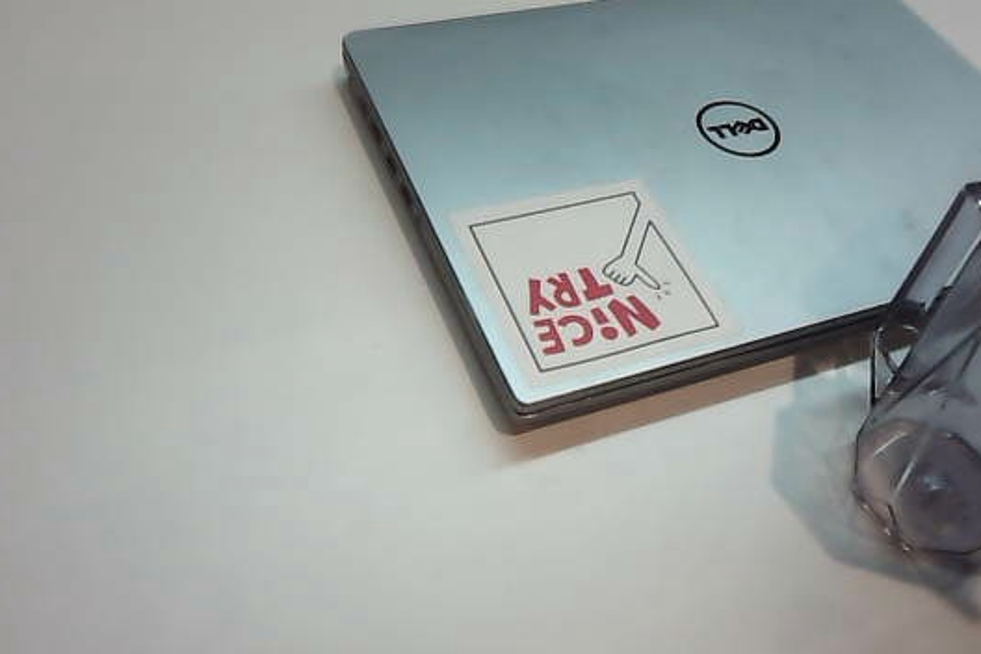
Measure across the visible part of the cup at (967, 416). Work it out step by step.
Real size ≈ 12.7 cm
Edges: (967, 184), (967, 554)
Apparent size = 554 - 184 = 370 px
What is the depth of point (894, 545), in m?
0.30
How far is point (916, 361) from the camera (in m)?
0.27
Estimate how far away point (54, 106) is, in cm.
38.7
